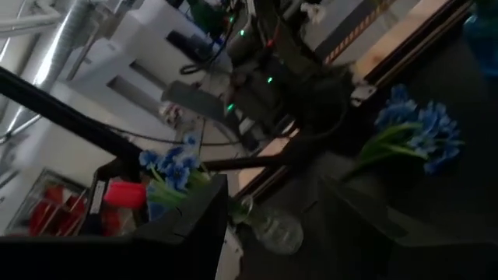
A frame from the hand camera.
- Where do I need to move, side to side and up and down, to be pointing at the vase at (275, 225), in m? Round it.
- 0.03 metres right; 0.23 metres down
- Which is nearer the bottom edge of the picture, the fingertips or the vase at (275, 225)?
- the vase at (275, 225)
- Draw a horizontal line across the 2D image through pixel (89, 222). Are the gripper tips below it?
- no
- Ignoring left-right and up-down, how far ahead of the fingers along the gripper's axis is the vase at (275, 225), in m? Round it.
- 0.26 metres
